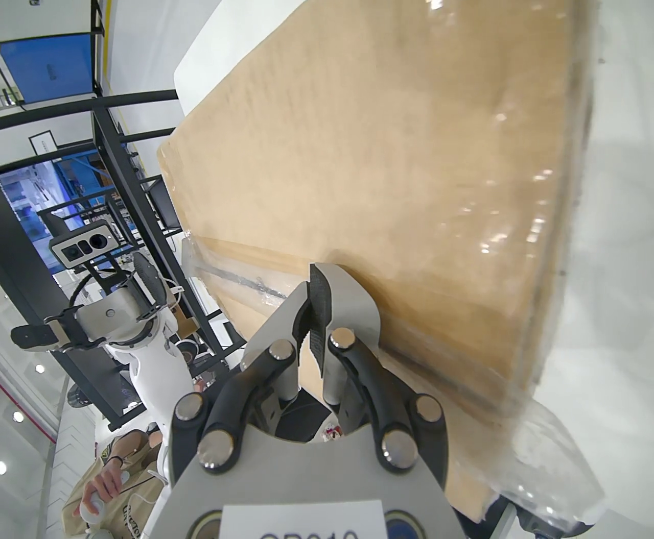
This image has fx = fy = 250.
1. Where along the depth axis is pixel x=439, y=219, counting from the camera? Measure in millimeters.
From where the picture was taken, pixel x=439, y=219 is about 75 mm away.
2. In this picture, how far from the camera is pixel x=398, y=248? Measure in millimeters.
The scene depth at pixel x=398, y=248 is 90 mm.
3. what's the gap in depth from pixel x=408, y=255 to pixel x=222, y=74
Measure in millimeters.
Pixel x=222, y=74 is farther from the camera than pixel x=408, y=255 by 298 mm.
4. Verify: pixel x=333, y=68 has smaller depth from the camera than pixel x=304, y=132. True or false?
true
